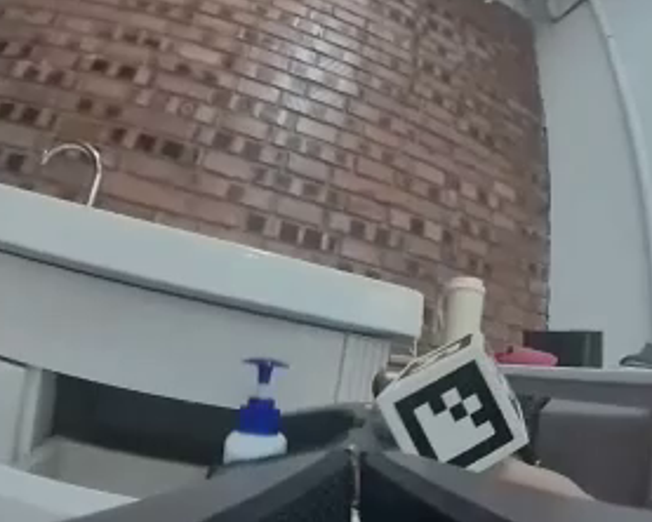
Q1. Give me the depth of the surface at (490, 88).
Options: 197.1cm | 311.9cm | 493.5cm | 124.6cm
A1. 124.6cm

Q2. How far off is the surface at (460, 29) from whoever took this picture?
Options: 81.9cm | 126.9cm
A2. 126.9cm

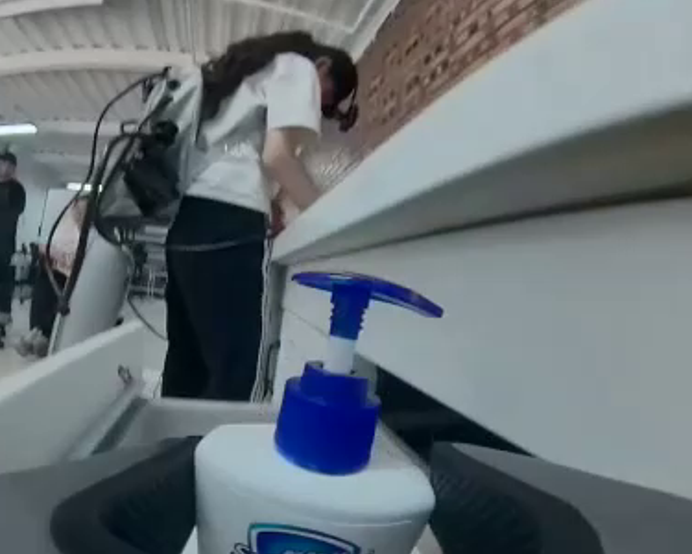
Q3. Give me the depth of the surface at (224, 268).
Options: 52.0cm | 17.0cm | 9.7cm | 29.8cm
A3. 52.0cm

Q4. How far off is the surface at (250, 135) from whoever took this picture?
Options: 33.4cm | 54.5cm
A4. 54.5cm

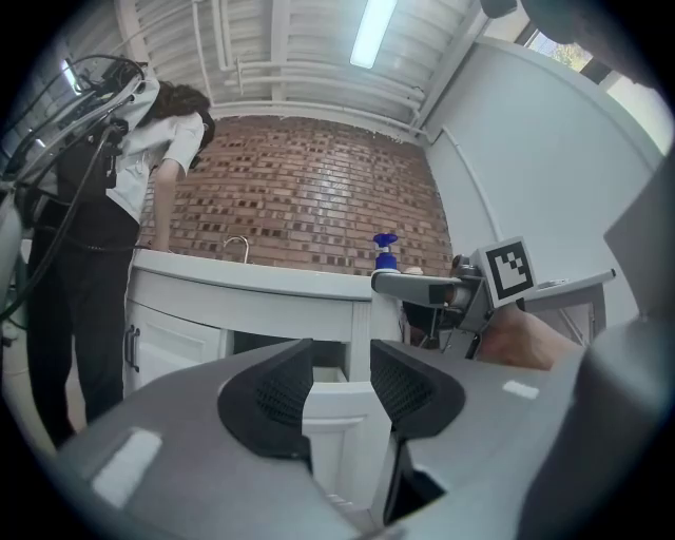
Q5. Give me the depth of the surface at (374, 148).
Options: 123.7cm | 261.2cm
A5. 123.7cm

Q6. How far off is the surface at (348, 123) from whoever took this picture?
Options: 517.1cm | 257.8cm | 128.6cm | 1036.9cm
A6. 128.6cm

